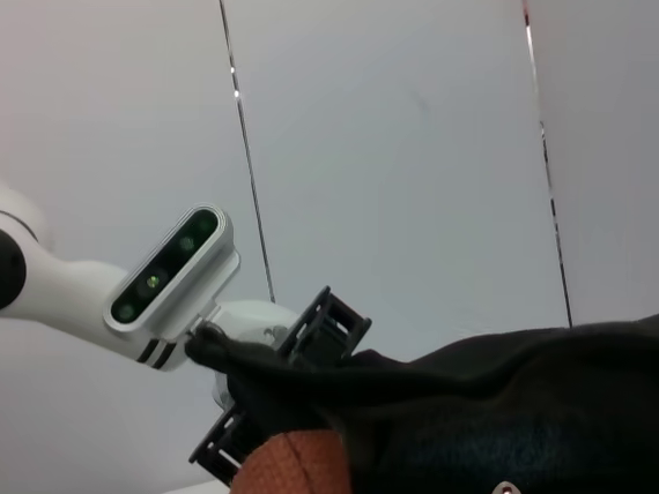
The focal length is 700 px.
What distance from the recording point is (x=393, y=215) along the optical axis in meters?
0.888

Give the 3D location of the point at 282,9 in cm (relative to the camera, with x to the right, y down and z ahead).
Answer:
(-5.6, -28.4, 84.3)

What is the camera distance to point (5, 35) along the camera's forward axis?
0.793 metres

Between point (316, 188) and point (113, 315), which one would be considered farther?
point (316, 188)

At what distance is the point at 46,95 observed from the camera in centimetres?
80.6

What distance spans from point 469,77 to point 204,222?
1.882 ft

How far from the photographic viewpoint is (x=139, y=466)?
846 millimetres

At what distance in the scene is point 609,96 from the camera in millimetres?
802

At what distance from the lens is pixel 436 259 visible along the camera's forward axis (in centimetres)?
90.3

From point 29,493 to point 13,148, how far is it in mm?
397

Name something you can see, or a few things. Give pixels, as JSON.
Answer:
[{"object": "bag", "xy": [528, 418]}]

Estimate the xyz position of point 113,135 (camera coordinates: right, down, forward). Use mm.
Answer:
(-248, -129, 821)

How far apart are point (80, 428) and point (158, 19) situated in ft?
1.590

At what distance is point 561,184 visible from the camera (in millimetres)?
907

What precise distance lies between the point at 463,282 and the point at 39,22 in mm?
591

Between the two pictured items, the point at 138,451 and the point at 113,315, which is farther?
the point at 138,451

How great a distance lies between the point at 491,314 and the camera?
3.029 feet
